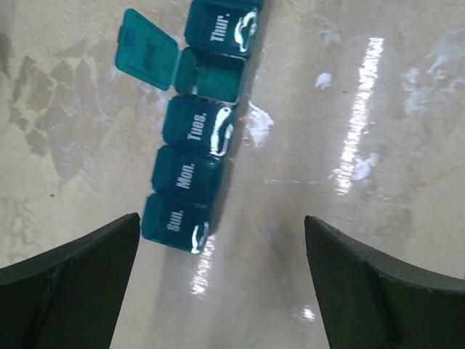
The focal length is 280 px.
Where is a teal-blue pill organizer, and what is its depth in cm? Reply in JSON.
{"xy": [149, 54], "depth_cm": 14.1}
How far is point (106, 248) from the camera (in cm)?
11.0
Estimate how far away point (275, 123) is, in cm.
17.8
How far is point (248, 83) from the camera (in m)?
0.179
